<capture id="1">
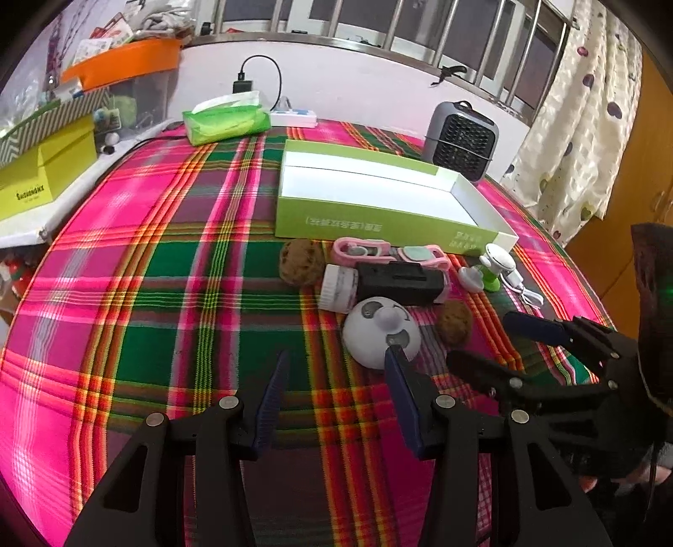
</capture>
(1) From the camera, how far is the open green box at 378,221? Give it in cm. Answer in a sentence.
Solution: The camera is separated from the open green box at 378,221 by 19.1 cm.
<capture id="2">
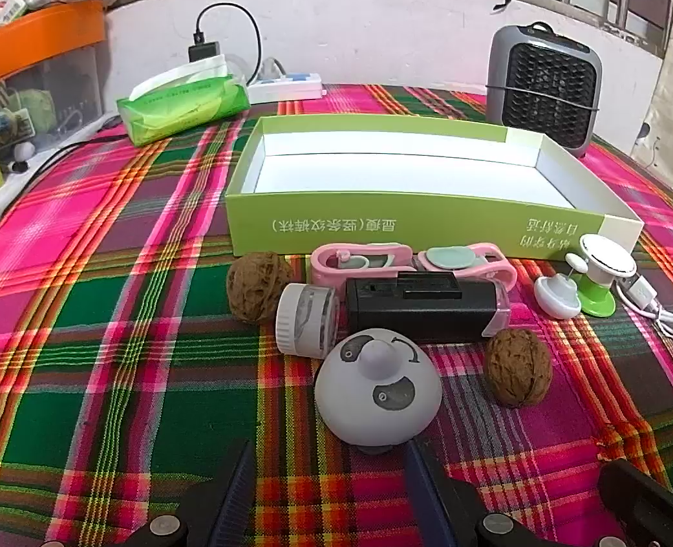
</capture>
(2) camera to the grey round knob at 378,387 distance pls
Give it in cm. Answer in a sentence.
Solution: From the viewpoint of this photo, the grey round knob at 378,387 is 11.6 cm away.
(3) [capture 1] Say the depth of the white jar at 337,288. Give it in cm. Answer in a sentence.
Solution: The camera sees the white jar at 337,288 at a depth of 14.2 cm.
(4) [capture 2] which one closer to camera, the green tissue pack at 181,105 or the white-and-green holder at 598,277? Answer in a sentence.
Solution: Between the white-and-green holder at 598,277 and the green tissue pack at 181,105, the nearer to the camera turns out to be the white-and-green holder.
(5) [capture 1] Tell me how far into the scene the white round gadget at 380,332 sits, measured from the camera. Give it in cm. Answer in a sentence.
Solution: The camera is separated from the white round gadget at 380,332 by 13.1 cm.
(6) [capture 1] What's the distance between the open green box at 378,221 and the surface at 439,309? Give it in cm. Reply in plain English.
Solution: Straight-line distance, the open green box at 378,221 to the surface at 439,309: 7.9 cm.
